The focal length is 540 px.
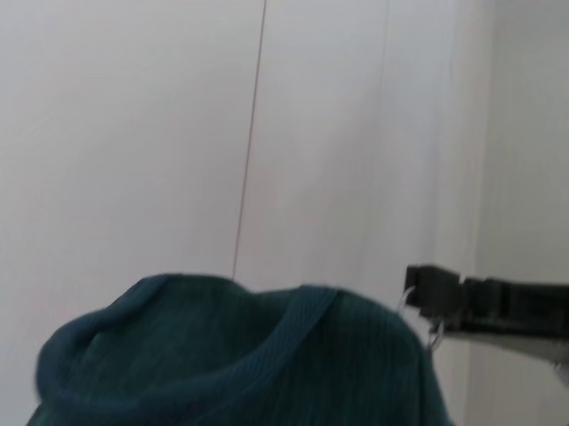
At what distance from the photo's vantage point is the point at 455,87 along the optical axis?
53.34 inches

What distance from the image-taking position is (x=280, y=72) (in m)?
0.716

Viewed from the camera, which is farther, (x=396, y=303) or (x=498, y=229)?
(x=498, y=229)

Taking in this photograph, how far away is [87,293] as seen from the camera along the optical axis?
1.581 ft

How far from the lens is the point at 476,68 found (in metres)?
1.510

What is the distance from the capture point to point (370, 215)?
0.965 m

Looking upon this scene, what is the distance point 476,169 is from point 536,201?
0.192 m

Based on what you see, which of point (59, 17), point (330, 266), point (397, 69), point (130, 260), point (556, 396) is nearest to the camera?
point (59, 17)

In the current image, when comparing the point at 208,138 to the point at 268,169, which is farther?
the point at 268,169

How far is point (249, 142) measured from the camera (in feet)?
2.187

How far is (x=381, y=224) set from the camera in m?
1.008

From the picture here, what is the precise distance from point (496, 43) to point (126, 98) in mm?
1477

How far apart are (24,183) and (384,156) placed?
0.705 meters

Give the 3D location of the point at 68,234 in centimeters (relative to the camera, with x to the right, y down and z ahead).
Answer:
(-17.9, 1.6, 46.4)

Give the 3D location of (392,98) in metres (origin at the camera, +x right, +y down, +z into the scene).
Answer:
(0.215, -0.222, 1.026)

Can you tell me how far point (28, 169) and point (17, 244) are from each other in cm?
6.0

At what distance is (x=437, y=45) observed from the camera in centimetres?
123.1
